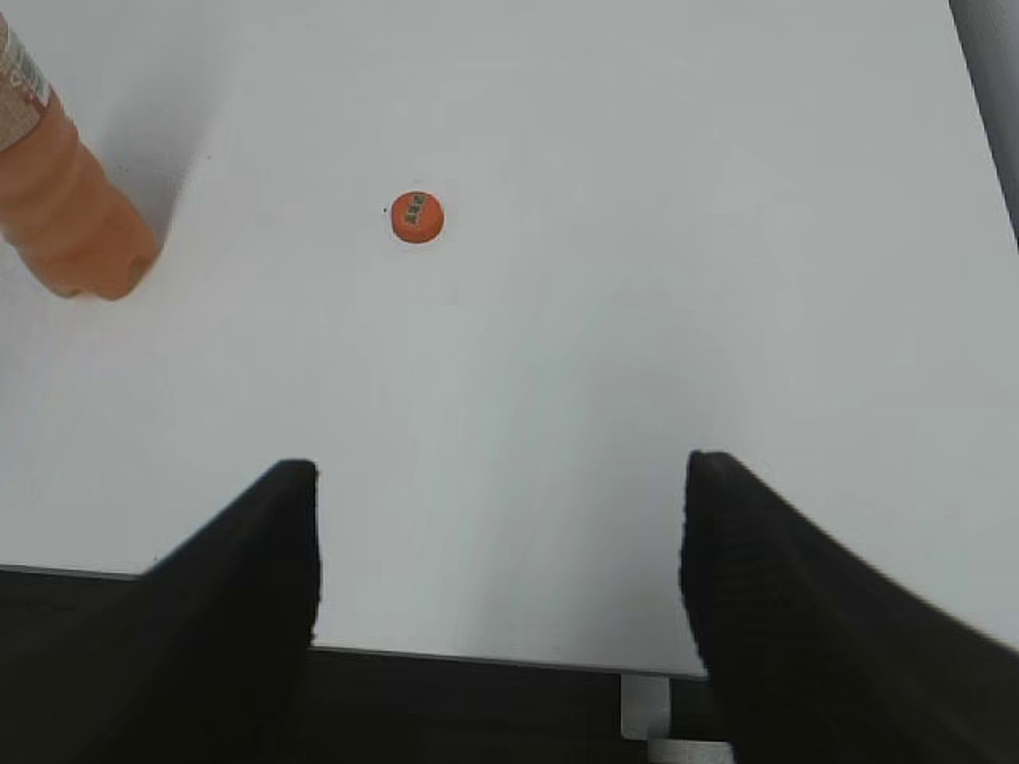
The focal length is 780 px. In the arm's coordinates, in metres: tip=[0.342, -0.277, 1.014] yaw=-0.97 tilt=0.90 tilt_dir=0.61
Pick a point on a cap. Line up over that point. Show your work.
Cap: pixel (416, 215)
Where the gripper would land: (506, 670)
Offset right in the image ≈ -0.047 m
Offset up in the image ≈ 0.234 m
Image right, in the arm's axes = (cos(yaw), sin(yaw)) = (cos(-0.97), sin(-0.97)) = (0.565, -0.825)
Image up, in the arm's axes = (-sin(yaw), cos(yaw)) = (0.825, 0.565)
Move = offset right × image right + offset up × image up = -0.047 × (0.565, -0.825) + 0.234 × (0.825, 0.565) = (0.166, 0.171) m
New position = tip + move = (0.342, -0.277) + (0.166, 0.171) = (0.508, -0.106) m
Distance to move = √(0.166² + 0.171²) = 0.238 m
Lined up before the move (within 0.02 m)? 0.238 ≥ 0.02, so no
